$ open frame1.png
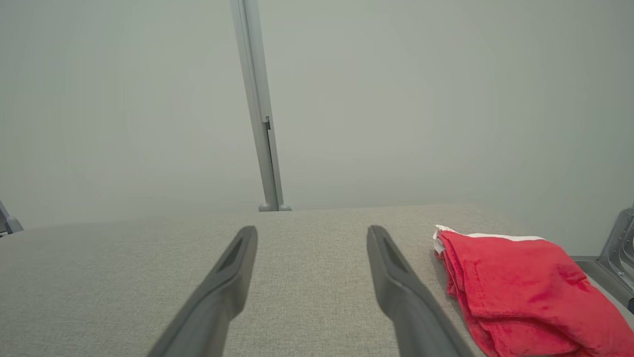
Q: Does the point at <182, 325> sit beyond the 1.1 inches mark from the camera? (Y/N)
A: Y
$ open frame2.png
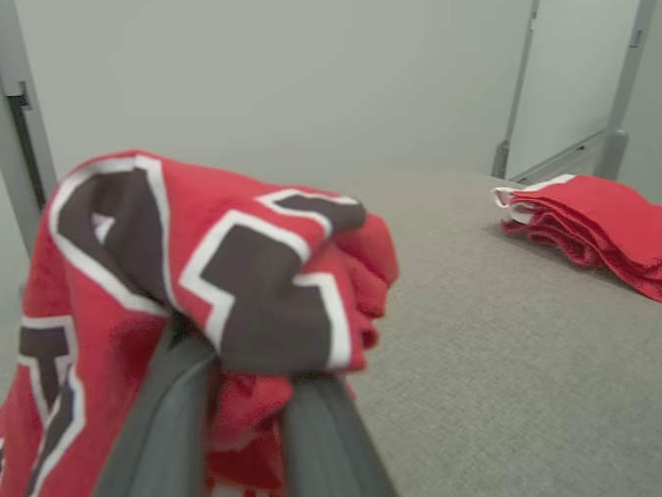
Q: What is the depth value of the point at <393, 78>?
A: ~37.2 inches
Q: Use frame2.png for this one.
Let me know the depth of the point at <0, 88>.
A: ~20.4 inches
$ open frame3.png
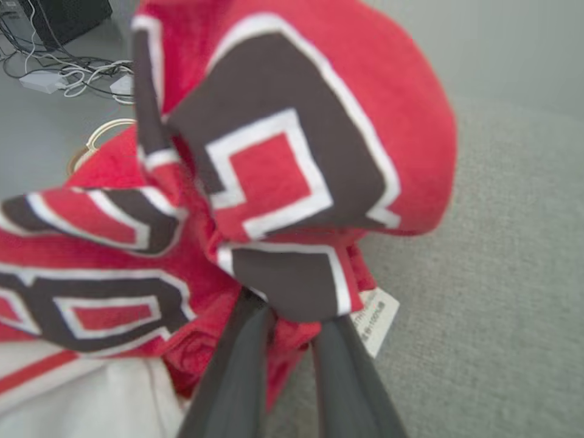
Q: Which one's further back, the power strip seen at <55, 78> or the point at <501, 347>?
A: the power strip seen at <55, 78>
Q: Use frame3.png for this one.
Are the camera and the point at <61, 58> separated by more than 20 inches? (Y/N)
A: Y
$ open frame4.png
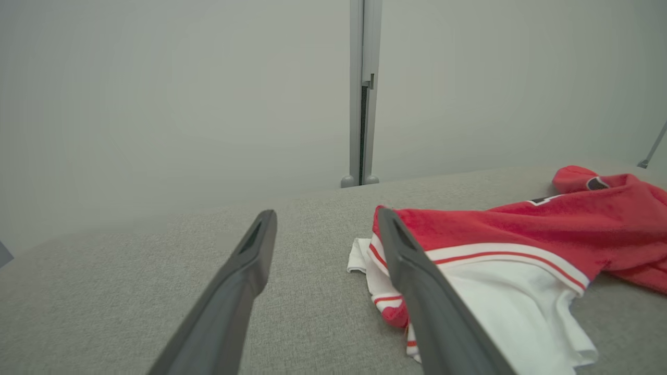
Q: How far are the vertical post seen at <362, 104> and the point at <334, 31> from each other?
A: ~6.9 inches
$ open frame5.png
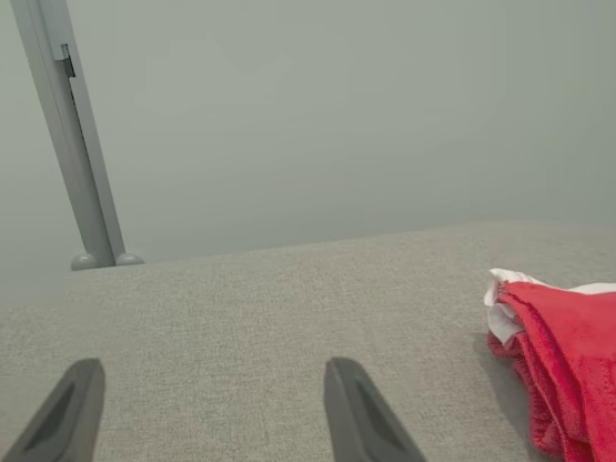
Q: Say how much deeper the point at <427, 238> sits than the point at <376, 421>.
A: ~14.5 inches
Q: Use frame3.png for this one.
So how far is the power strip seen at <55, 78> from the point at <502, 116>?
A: ~61.3 inches
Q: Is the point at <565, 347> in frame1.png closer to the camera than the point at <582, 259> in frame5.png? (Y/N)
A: Y
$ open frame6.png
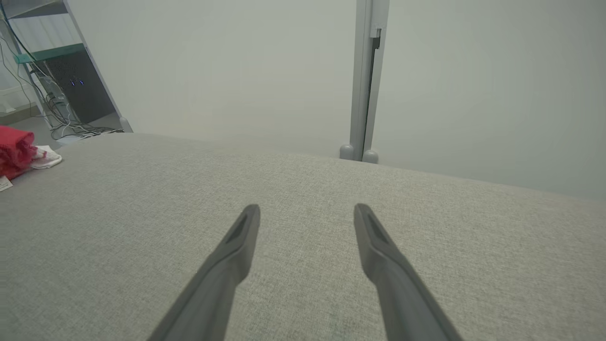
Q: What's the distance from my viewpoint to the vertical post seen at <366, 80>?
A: ~21.0 inches
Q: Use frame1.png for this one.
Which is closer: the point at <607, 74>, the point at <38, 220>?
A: the point at <607, 74>
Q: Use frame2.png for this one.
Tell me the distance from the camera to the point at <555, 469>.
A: ~10.6 inches
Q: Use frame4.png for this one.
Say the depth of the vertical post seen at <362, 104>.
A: ~25.5 inches
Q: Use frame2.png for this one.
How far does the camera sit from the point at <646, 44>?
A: ~47.3 inches
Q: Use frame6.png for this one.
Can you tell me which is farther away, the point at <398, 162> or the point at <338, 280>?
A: the point at <398, 162>
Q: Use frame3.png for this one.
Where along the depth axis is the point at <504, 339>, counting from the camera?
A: ~4.1 inches
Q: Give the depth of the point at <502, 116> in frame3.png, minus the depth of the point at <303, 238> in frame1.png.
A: -8.0 inches
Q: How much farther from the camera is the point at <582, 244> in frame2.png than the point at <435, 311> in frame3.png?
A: 12.7 inches
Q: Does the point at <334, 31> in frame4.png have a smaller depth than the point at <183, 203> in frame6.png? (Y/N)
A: N
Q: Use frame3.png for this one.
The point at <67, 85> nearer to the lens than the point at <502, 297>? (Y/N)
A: N
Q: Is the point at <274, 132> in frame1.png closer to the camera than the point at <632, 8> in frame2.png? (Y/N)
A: Y
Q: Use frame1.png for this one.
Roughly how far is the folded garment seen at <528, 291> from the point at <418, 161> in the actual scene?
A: ~21.1 inches
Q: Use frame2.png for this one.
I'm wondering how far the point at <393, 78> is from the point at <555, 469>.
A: ~31.6 inches
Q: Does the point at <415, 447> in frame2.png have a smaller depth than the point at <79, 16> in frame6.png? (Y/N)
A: Y
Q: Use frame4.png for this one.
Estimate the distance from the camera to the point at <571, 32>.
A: ~24.2 inches
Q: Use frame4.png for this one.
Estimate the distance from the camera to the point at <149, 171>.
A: ~24.2 inches
